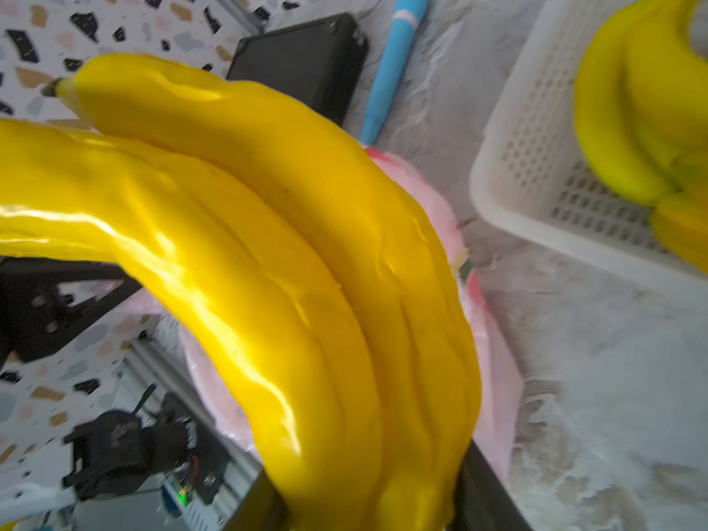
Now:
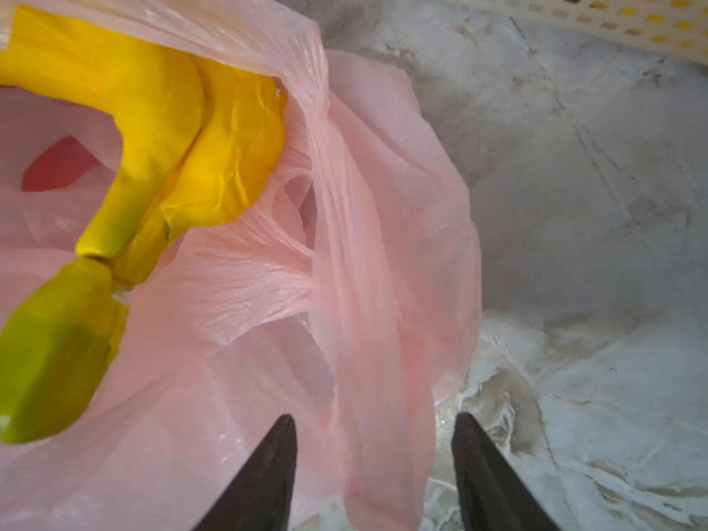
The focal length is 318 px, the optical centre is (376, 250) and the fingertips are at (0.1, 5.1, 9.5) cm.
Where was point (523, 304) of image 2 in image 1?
[634, 442]
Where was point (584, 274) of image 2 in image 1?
[690, 437]
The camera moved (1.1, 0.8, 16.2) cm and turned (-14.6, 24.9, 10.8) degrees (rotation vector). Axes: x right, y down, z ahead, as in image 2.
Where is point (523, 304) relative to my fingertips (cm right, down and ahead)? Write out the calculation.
In image 1: (634, 442)
Lens distortion: small
Corrected for the turn = (634, 442) rotated by (14.6, -24.9, -10.8) degrees = (460, 292)
Disparity in x = 460 - 523 = -63 px
Pixels from centre = 460 - 376 = 84 px
Depth = (focal length * move right - pixels from centre * move ahead) / disparity = (318 * 1.1 - 84 * 16.2) / (-63) = (349.8 - 1360.8) / (-63) = -1011 / (-63) = 16.0 cm
Right of the camera: about 7.5 cm
Down from the camera: about 2.5 cm
From the fingertips = (right, down, depth) - fingertips = (7.5, 2.5, 16.0) - (0.1, 5.1, 9.5) = (7.4, -2.6, 6.5) cm
Is that point where the fingertips would close? no
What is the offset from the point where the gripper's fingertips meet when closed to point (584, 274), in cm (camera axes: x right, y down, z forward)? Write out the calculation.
In image 1: (690, 437)
Lens distortion: small
Corrected for the turn = (690, 437) rotated by (14.6, -24.9, -10.8) degrees = (491, 278)
Disparity in x = 491 - 584 = -93 px
Pixels from centre = 491 - 376 = 115 px
Depth = (focal length * move right - pixels from centre * move ahead) / disparity = (318 * 1.1 - 115 * 16.2) / (-93) = (349.8 - 1863) / (-93) = -1513.2 / (-93) = 16.3 cm
Right of the camera = (x - centre x) * depth / focal length = (584 - 376) * 16.3 / 318 = 10.7 cm
Down from the camera = (y - centre y) * depth / focal length = (274 - 250) * 16.3 / 318 = 1.2 cm
From the fingertips = (right, down, depth) - fingertips = (10.7, 1.2, 16.3) - (0.1, 5.1, 9.5) = (10.6, -3.9, 6.8) cm
Is that point where the fingertips would close? no
